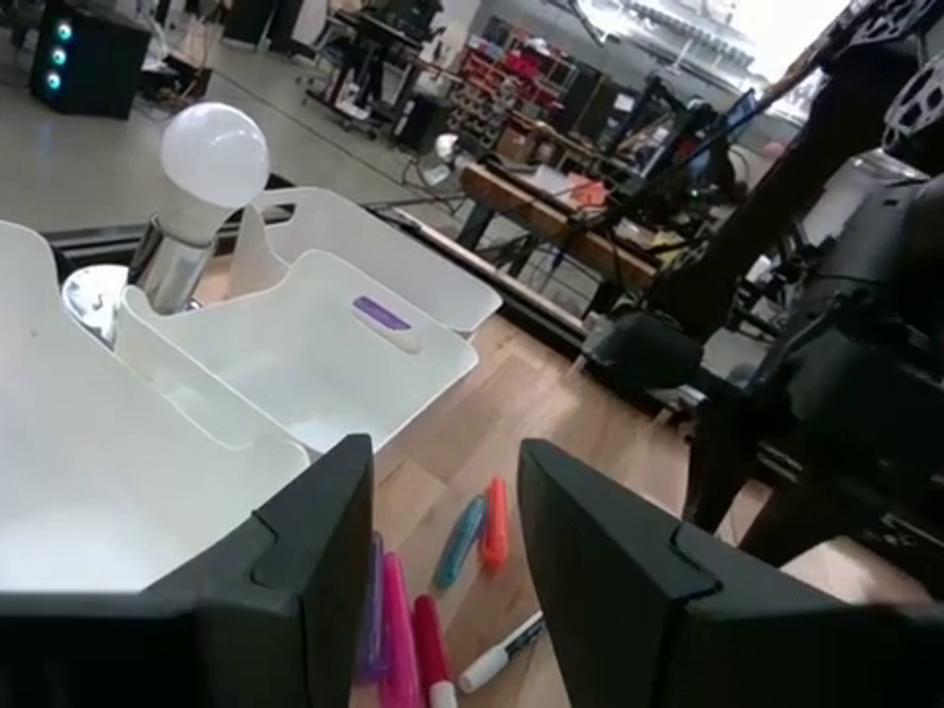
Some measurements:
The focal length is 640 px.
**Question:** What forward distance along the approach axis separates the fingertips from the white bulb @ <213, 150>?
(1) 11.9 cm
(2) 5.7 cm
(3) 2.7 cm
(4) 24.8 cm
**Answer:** (4) 24.8 cm

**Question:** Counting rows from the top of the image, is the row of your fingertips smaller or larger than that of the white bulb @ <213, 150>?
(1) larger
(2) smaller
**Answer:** (1) larger

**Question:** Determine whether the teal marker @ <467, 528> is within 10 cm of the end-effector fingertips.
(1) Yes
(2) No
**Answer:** (2) No

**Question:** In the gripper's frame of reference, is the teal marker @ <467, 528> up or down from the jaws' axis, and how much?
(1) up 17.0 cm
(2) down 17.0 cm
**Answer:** (2) down 17.0 cm

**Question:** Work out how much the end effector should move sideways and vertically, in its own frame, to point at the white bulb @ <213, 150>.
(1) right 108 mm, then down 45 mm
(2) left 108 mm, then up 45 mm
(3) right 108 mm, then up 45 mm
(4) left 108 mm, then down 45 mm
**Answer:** (2) left 108 mm, then up 45 mm

